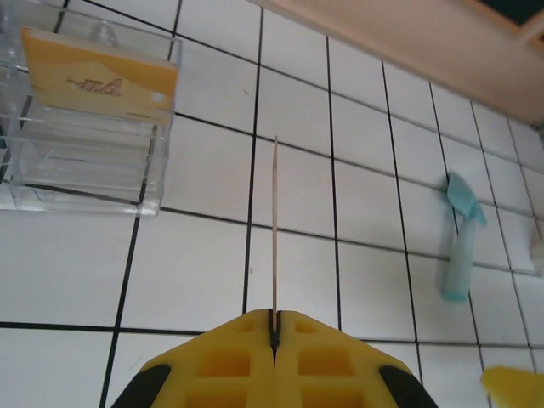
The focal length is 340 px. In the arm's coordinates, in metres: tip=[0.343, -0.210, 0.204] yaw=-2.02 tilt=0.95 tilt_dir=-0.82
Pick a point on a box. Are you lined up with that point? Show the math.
Box: at (85, 161)
Where the gripper would land if it went straight down: (157, 340)
Error right in the image ≈ -0.076 m
Error up in the image ≈ 0.135 m
Image right, in the arm's axes = (cos(yaw), sin(yaw)) = (cos(-2.02), sin(-2.02)) = (-0.434, -0.901)
Image up, in the arm's axes = (-sin(yaw), cos(yaw)) = (0.901, -0.434)
Move = error right * image right + error up * image up = -0.076 * (-0.434, -0.901) + 0.135 * (0.901, -0.434) = (0.155, 0.010) m
New position = tip + move = (0.343, -0.210) + (0.155, 0.010) = (0.498, -0.200) m
Distance to move = sqrt(0.155^2 + 0.010^2) = 0.155 m
Lined up (within 0.02 m)? 0.155 >= 0.02, so no
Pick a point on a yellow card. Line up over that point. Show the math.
Yellow card: at (98, 76)
Where the gripper would land if it went straight down: (157, 340)
Error right in the image ≈ -0.072 m
Error up in the image ≈ 0.158 m
Image right, in the arm's axes = (cos(yaw), sin(yaw)) = (cos(-2.02), sin(-2.02)) = (-0.434, -0.901)
Image up, in the arm's axes = (-sin(yaw), cos(yaw)) = (0.901, -0.434)
Move = error right * image right + error up * image up = -0.072 * (-0.434, -0.901) + 0.158 * (0.901, -0.434) = (0.174, -0.004) m
New position = tip + move = (0.343, -0.210) + (0.174, -0.004) = (0.517, -0.214) m
Distance to move = sqrt(0.174^2 + (-0.004)^2) = 0.174 m
Lined up already (within 0.02 m)? 0.174 >= 0.02, so no
